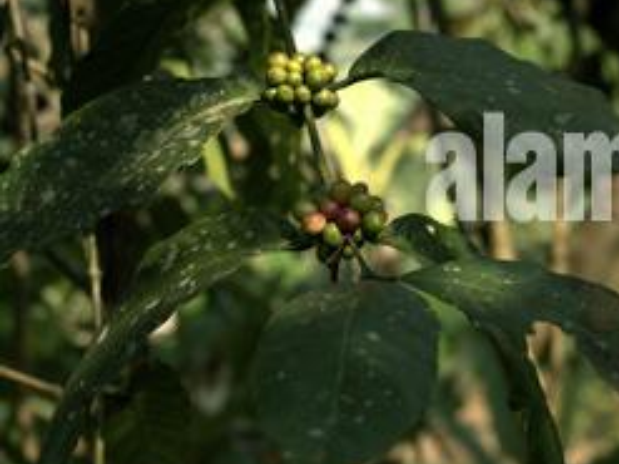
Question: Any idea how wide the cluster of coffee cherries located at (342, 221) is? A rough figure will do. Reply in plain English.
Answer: Probably around 4 cm.

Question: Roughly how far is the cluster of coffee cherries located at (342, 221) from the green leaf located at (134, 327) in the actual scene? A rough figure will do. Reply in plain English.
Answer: Just about 13 cm.

